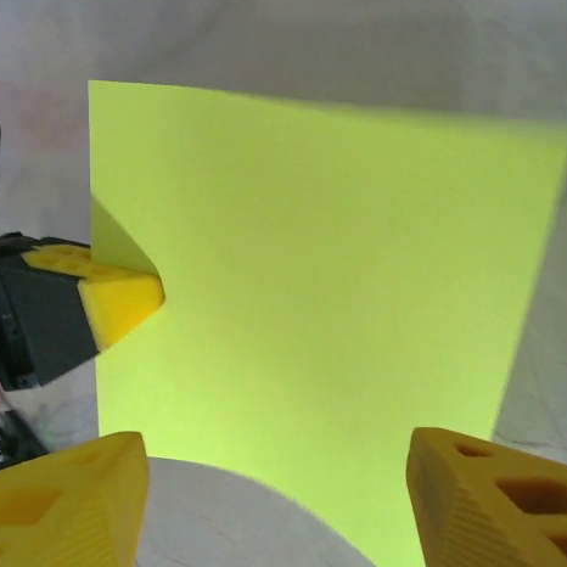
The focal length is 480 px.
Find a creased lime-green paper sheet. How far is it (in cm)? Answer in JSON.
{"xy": [344, 253], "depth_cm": 19.7}
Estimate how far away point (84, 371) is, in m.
0.404
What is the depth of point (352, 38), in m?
0.200
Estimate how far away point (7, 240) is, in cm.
23.4
